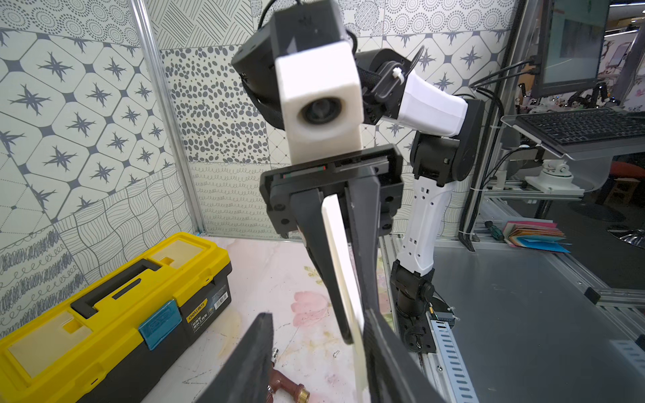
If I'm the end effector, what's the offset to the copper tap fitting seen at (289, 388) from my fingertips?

53 mm left; 405 mm down; 165 mm forward

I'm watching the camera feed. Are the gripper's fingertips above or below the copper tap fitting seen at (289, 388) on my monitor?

above

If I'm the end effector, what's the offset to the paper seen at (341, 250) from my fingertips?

12 mm right; 10 mm up; 32 mm forward

